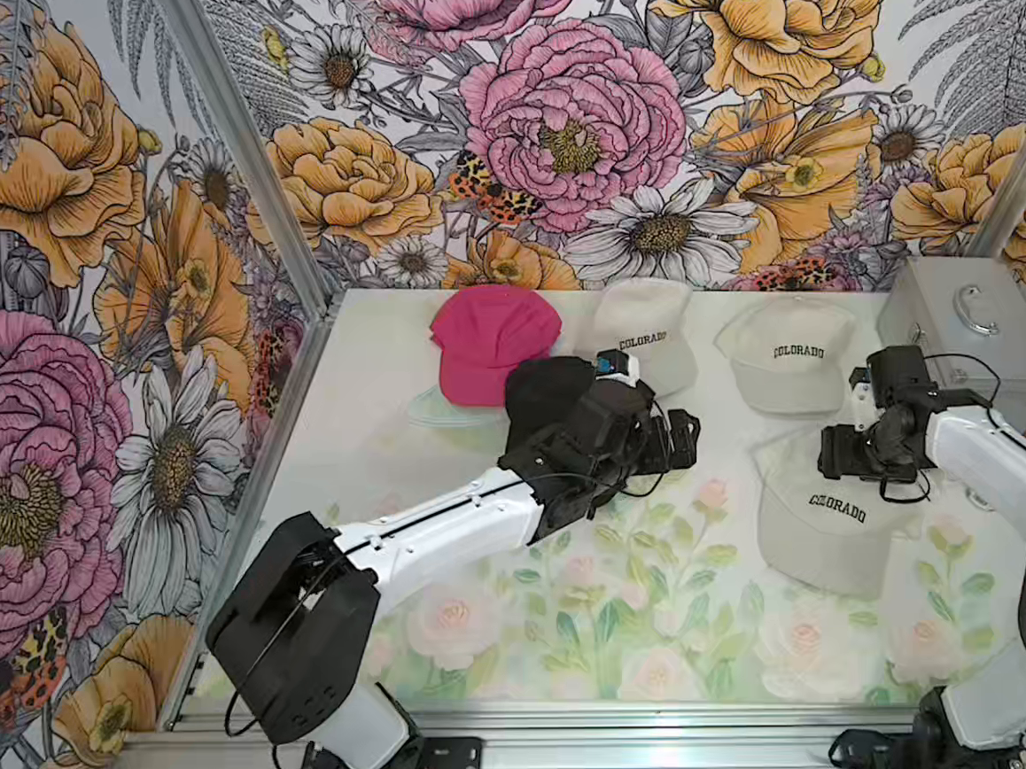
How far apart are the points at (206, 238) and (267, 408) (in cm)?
30.6
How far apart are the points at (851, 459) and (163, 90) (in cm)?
98.3
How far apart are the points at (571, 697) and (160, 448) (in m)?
0.595
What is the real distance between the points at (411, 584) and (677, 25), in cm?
77.4
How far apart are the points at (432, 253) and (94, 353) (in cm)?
56.2
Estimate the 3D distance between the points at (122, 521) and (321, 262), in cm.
57.0
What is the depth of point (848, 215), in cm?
114.3
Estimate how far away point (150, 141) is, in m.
0.827
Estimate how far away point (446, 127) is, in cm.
101.6
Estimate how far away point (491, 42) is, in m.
0.924
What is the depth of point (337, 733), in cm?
55.1
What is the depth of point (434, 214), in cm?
114.3
